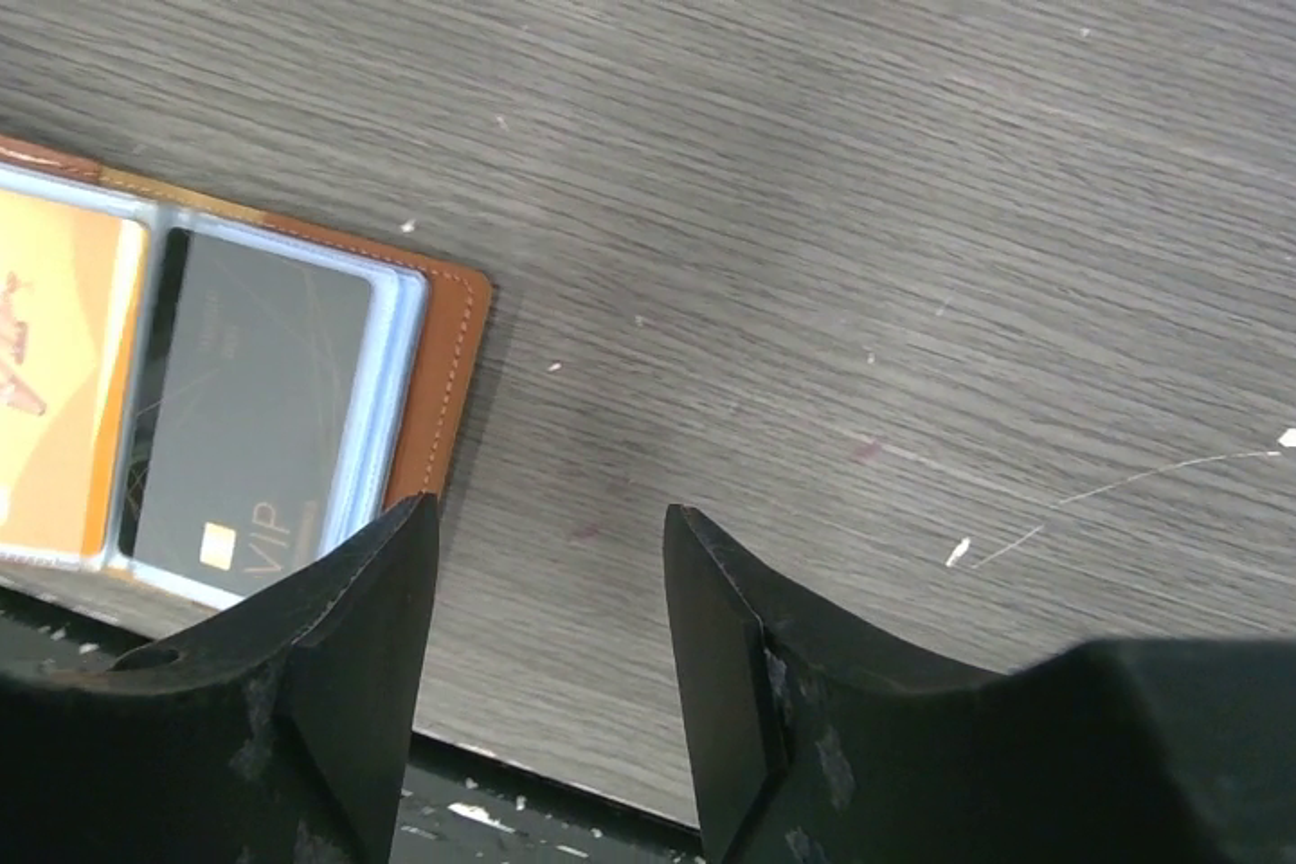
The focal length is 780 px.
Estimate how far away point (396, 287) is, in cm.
18.1
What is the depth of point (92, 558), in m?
0.197
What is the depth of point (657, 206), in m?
0.185
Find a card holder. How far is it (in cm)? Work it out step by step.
Pixel: (132, 377)
Edge pixels: (49, 568), (149, 179)
Apparent size = sqrt((149 - 49)^2 + (568 - 179)^2) = 402 px
Physical size ≈ 10.0 cm
Distance from the camera = focal length * physical size / apparent size = 780 * 10.0 / 402 = 19.4 cm
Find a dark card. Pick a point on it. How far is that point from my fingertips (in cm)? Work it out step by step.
Where the fingertips would meet: pixel (542, 523), depth ≈ 14.9 cm
Dark card: pixel (243, 391), depth ≈ 18.8 cm
Forward = object depth - fingertip depth = 18.8 - 14.9 = 3.9 cm
Right of the fingertips ≈ -7.3 cm
Down from the fingertips ≈ -2.7 cm
Straight-line distance = sqrt(forward^2 + right^2 + down^2) = sqrt(3.9^2 + (-7.3)^2 + (-2.7)^2) = 8.7 cm
